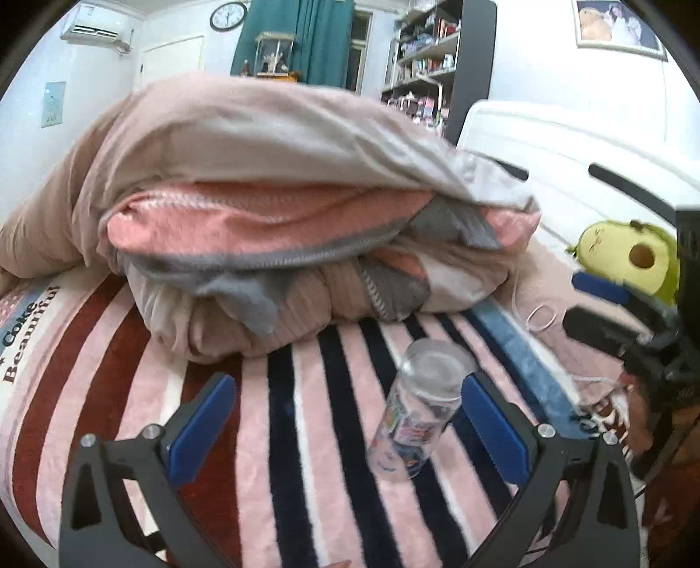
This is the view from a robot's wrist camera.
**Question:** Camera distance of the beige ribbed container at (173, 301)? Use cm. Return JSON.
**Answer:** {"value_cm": null}

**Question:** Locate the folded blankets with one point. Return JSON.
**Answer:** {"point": [280, 244]}

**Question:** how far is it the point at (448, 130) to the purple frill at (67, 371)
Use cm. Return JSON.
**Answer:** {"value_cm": null}

